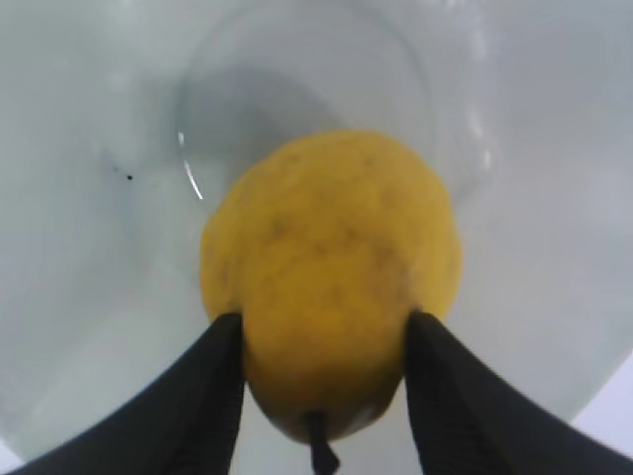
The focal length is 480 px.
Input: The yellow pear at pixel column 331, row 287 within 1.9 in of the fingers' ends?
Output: yes
